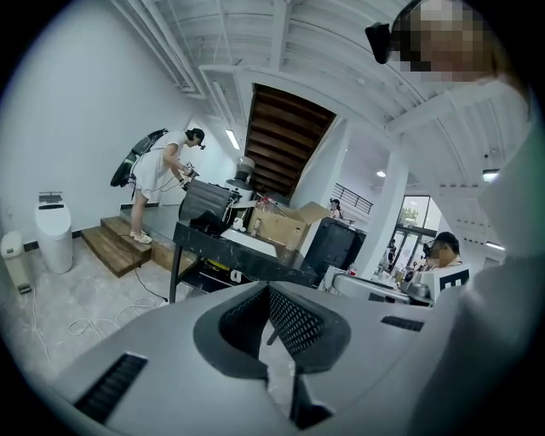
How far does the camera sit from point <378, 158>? 2.27m
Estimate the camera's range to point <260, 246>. 0.99m
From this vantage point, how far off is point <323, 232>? 1.58m
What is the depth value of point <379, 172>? 2.65m
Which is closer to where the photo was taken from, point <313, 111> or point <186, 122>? point <313, 111>
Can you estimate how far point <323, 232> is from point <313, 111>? 1.79m
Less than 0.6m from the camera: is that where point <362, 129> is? no
